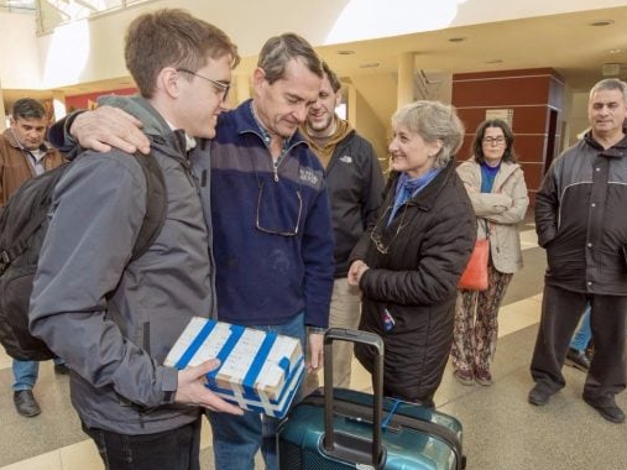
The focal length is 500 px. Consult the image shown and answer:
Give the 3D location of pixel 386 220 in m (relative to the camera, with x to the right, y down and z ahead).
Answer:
(0.27, -0.05, 1.86)

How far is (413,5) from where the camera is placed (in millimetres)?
6397

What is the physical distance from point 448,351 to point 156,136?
127 centimetres

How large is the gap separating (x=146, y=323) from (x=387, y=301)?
931 millimetres

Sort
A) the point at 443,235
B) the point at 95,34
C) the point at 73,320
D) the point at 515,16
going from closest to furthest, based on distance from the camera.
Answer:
the point at 73,320 → the point at 443,235 → the point at 515,16 → the point at 95,34

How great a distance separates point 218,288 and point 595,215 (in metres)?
1.84

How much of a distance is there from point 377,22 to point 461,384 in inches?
209

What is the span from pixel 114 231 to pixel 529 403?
8.11 feet

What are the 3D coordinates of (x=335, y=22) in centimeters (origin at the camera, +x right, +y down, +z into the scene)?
(31, -292, 706)

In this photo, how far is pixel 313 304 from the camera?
1643mm

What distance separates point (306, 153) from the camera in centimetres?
156

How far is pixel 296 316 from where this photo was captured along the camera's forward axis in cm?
158

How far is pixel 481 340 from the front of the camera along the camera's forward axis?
2.89 meters

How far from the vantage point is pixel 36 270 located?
3.17ft

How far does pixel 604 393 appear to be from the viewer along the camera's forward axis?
251 cm

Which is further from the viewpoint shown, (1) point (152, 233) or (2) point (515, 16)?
(2) point (515, 16)

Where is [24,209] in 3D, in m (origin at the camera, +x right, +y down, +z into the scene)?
(-0.58, -0.05, 1.00)

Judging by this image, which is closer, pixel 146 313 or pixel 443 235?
pixel 146 313

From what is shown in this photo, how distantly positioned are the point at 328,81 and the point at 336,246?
0.66 m

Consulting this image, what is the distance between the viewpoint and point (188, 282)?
3.48ft

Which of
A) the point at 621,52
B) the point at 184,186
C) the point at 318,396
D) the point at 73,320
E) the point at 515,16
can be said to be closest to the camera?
the point at 73,320

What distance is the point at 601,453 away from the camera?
2177 mm

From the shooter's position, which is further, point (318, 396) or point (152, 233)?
point (318, 396)
